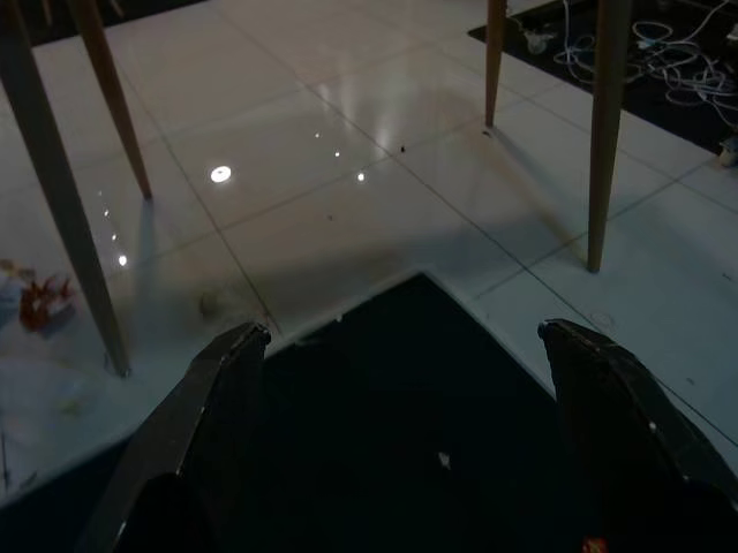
I'd like the distance from the camera to pixel (91, 464).
(a) 81.5 cm
(b) 13.8 cm
(c) 25.0 cm
(d) 45.1 cm
Answer: a
What's the range from the camera to the red scrap at (40, 302)?
(a) 142.0 cm
(b) 201.8 cm
(c) 99.9 cm
(d) 286.9 cm
Answer: c
Estimate how far from the lens pixel (608, 127) is.
(a) 17.7 cm
(b) 38.5 cm
(c) 83.9 cm
Answer: c
I'd like to know the distance between pixel (366, 282) and the red scrap at (40, 302).
(a) 69.9 cm
(b) 100.7 cm
Answer: a
pixel (160, 298) further than 60 cm from cam
(a) No
(b) Yes
Answer: b
For this image, is the camera closer to pixel (516, 171) or not, when compared with pixel (10, 432)?
(a) Yes
(b) No
Answer: b
